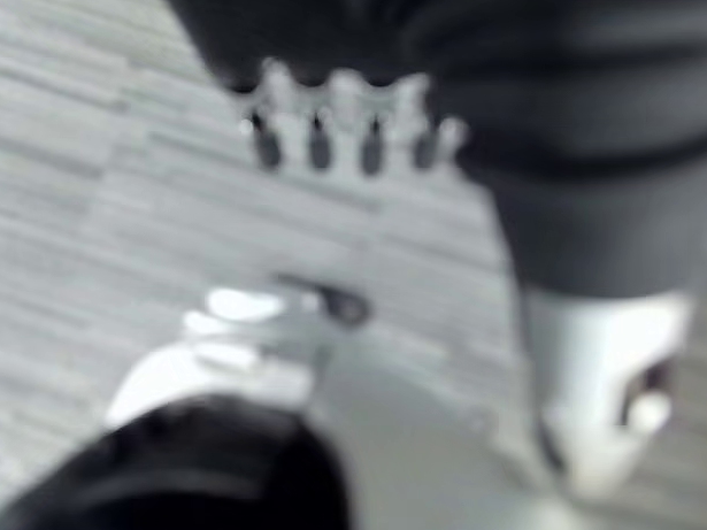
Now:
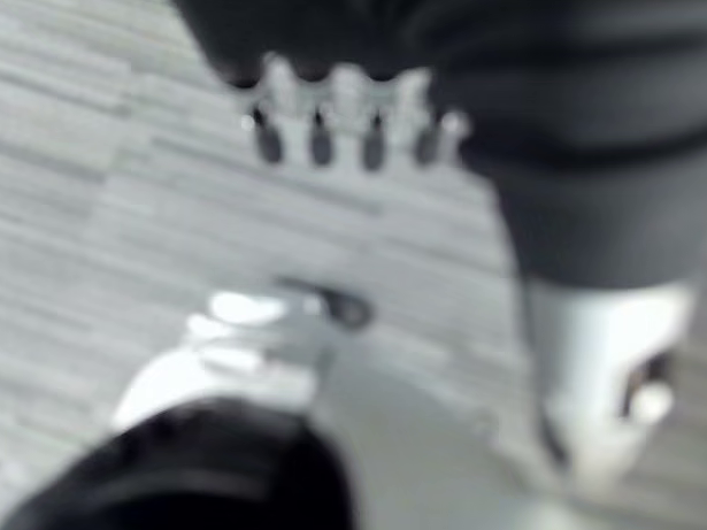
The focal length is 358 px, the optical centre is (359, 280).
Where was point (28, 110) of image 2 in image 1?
[25, 105]
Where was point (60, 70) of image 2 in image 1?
[57, 65]
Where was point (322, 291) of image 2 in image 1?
[320, 288]
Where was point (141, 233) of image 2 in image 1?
[139, 230]
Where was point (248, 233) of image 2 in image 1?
[246, 230]
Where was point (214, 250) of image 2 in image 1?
[212, 246]
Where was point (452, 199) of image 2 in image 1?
[451, 196]
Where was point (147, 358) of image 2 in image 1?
[144, 354]
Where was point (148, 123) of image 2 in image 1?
[146, 119]
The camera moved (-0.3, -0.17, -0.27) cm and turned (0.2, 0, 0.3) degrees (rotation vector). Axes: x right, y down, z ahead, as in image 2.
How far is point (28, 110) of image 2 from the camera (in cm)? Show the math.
Match in image 1: (25, 105)
Lens distortion: small
Corrected for the turn = (25, 105) rotated by (-0.2, 0, -0.3) degrees = (25, 108)
Shift in x = 25 - 28 = -3 px, too small to triangulate
Depth ≈ 57.0 cm
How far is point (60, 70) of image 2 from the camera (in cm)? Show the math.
Match in image 1: (57, 65)
Lens distortion: small
Corrected for the turn = (57, 65) rotated by (-0.2, 0, -0.3) degrees = (57, 68)
Shift in x = 57 - 60 = -3 px, too small to triangulate
Depth ≈ 57.0 cm
